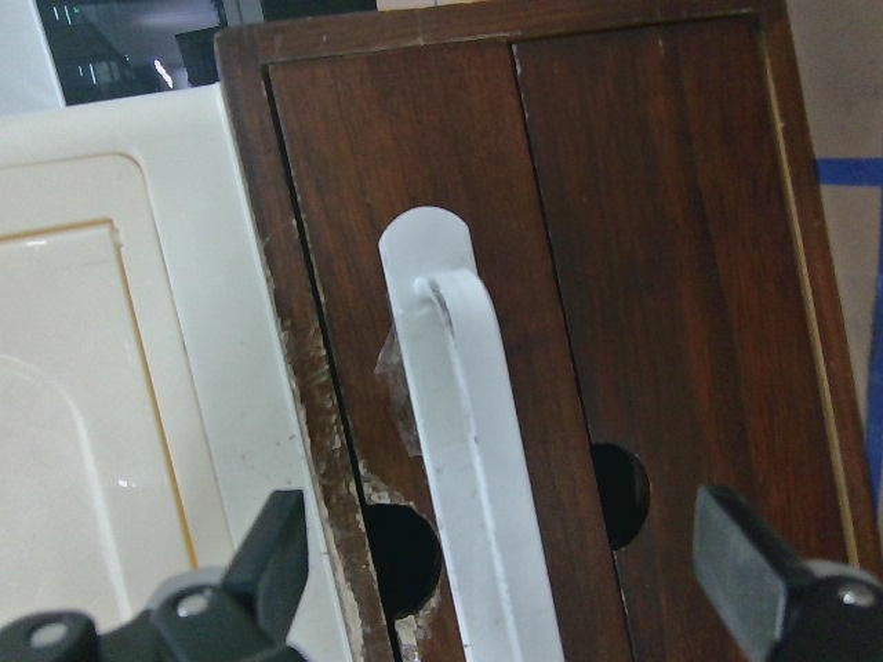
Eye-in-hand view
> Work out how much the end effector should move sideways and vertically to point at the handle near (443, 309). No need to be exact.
Just 15 mm left and 40 mm up.
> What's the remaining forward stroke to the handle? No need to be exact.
24 mm more.
